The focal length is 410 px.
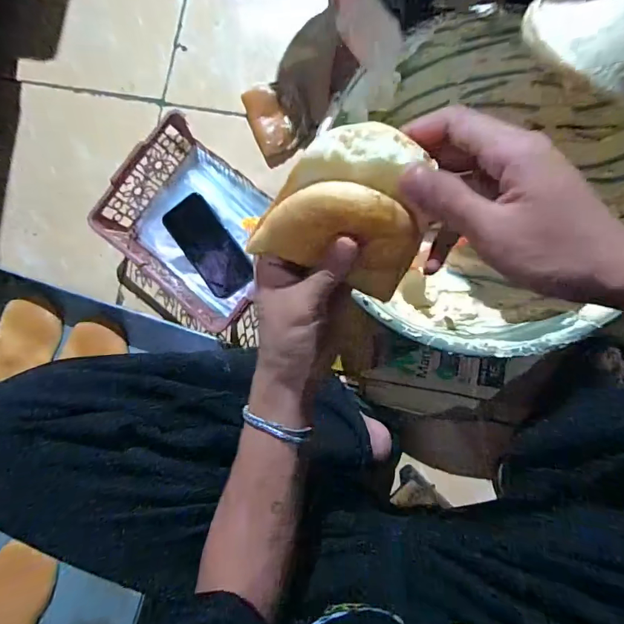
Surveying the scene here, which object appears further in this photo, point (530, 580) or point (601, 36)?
point (601, 36)

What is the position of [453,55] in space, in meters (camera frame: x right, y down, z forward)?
(0.182, -0.331, 0.536)

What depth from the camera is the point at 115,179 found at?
25.70 inches

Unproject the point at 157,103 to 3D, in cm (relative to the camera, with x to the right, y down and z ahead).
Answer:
(-27.4, -37.0, 73.6)

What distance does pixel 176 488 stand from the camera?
347mm

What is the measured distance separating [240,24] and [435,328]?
2.074 feet

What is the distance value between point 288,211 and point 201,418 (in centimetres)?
22.4

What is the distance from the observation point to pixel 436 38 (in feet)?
1.643

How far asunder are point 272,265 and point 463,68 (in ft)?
1.532

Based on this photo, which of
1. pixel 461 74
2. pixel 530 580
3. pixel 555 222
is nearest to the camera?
pixel 555 222

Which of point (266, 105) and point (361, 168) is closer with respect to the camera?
point (361, 168)

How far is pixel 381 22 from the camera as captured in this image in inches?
18.50

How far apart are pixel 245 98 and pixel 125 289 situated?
15.04 inches

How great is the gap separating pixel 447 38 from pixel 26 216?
0.736m

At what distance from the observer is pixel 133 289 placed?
2.365 ft

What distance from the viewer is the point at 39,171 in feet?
2.436

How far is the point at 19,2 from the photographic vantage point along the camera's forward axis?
826mm

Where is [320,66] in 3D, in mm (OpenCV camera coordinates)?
(14, -410, 694)

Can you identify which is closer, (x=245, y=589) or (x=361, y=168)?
(x=361, y=168)

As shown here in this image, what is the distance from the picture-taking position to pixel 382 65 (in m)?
0.494

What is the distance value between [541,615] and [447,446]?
1.131 feet

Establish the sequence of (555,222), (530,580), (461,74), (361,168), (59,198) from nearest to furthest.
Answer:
(555,222) < (361,168) < (530,580) < (461,74) < (59,198)

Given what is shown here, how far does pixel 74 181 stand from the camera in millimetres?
736
